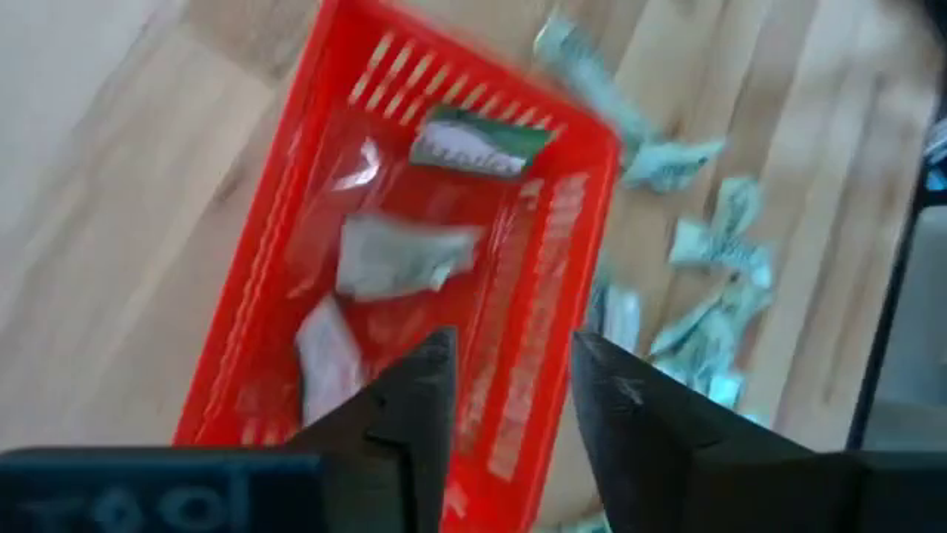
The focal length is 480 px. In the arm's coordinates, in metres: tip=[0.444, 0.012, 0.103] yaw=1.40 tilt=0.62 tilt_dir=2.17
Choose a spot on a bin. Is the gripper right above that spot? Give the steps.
Bin: at (508, 316)
Spot straight below the gripper: (394, 332)
Error right in the image ≈ 0.047 m
Error up in the image ≈ 0.006 m
Image right, in the arm's axes = (cos(yaw), sin(yaw)) = (cos(1.40), sin(1.40)) = (0.170, 0.985)
Image up, in the arm's axes = (-sin(yaw), cos(yaw)) = (-0.985, 0.170)
Move = error right * image right + error up * image up = 0.047 * (0.170, 0.985) + 0.006 * (-0.985, 0.170) = (0.002, 0.047) m
Target = tip + move = (0.444, 0.012) + (0.002, 0.047) = (0.446, 0.059) m
Distance to move = sqrt(0.002^2 + 0.047^2) = 0.047 m
Lined up (within 0.02 m)? 0.047 >= 0.02, so no
